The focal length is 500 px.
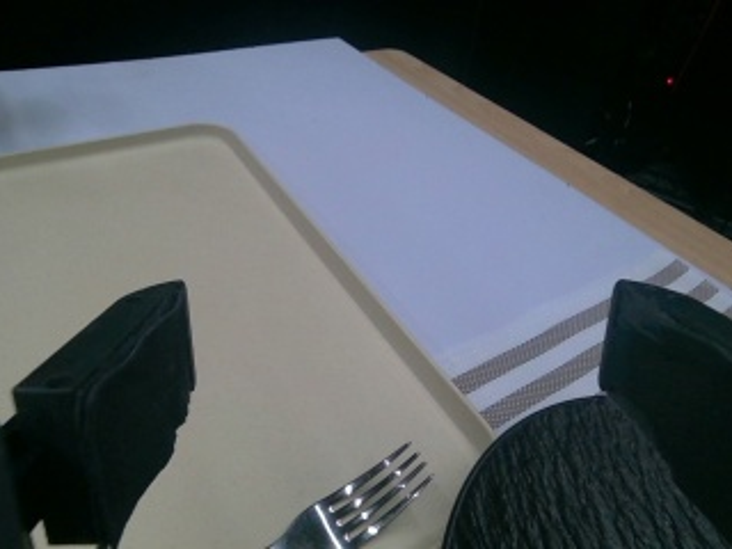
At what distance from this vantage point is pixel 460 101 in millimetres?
586

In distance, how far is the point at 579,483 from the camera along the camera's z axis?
0.22 meters

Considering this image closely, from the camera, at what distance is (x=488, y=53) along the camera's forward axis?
1.50 metres

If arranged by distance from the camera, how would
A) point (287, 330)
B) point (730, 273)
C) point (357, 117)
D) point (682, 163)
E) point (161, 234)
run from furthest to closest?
point (682, 163) → point (357, 117) → point (730, 273) → point (161, 234) → point (287, 330)

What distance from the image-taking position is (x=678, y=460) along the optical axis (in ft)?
0.25

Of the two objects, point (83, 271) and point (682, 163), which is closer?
point (83, 271)

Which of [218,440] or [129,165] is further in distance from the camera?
[129,165]

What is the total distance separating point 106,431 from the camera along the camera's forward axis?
62mm

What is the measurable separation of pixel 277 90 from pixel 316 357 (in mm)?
360

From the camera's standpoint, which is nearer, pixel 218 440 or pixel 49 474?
pixel 49 474

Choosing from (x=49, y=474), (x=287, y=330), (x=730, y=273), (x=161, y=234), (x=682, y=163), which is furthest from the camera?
(x=682, y=163)

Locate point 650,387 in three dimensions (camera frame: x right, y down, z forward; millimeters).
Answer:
(45, 18, 80)

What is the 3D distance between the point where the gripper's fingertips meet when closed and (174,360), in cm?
4.9

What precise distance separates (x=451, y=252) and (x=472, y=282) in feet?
0.10

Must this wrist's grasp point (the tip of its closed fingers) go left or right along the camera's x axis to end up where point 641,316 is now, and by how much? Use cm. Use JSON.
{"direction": "right", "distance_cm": 3.9}

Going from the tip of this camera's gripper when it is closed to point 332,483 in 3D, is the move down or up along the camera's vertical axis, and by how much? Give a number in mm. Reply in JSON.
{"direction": "down", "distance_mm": 87}

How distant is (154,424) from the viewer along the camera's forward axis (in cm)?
7.5

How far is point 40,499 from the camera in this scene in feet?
0.20

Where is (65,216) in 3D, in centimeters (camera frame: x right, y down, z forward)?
(-20.7, -4.0, 33.4)

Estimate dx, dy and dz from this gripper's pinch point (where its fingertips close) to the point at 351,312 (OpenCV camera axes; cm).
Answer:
(-1.5, 1.6, 18.6)

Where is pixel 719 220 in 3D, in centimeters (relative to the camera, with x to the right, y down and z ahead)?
(112.5, -17.1, 160.7)

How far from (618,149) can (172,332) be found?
80.97 inches

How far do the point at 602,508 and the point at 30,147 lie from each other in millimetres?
466

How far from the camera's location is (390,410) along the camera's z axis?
252 mm

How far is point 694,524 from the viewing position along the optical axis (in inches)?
8.31

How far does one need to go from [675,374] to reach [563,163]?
462 millimetres

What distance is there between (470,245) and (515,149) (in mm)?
193
